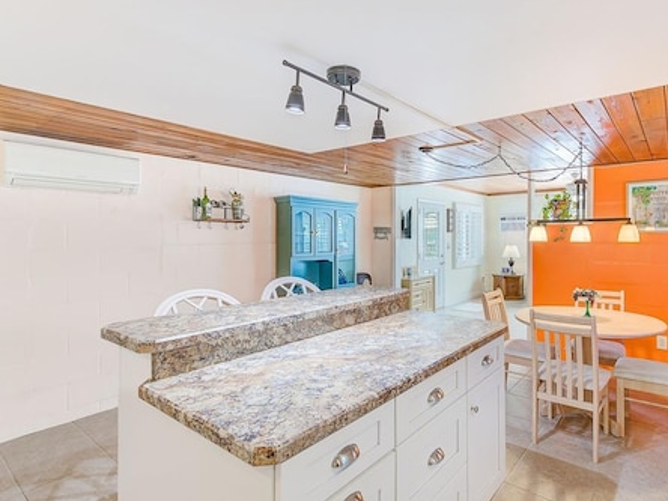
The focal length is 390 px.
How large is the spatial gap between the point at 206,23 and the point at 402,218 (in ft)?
15.2

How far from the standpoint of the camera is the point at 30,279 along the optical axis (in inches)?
123

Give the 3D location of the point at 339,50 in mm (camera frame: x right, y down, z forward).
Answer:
(31, -836, 1620)

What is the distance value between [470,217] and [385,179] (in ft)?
10.8

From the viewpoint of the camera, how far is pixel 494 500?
2.09 m

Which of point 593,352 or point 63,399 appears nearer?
point 593,352

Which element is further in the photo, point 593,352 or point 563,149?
point 563,149

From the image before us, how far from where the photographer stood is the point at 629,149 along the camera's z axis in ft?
10.0

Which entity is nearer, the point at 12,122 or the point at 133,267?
the point at 12,122

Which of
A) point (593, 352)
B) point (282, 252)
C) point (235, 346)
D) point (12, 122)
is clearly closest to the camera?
point (235, 346)

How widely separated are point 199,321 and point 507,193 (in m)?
7.63

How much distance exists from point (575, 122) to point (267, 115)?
200 cm

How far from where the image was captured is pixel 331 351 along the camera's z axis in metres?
1.67

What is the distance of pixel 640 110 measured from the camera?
216 centimetres

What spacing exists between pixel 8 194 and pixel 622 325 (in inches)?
179

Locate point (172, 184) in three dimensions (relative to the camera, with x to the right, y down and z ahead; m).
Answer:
(-1.46, -0.62, 3.78)

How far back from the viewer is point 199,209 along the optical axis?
3.89 m

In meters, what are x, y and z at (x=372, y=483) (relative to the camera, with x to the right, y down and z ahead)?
(0.13, 0.72, 1.24)

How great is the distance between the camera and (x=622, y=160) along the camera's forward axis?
3460mm

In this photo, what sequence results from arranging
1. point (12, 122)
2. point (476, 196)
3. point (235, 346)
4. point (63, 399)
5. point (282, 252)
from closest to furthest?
1. point (235, 346)
2. point (12, 122)
3. point (63, 399)
4. point (282, 252)
5. point (476, 196)

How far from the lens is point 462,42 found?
1.52 m

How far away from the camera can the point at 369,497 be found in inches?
48.2

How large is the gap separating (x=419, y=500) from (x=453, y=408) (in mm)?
366
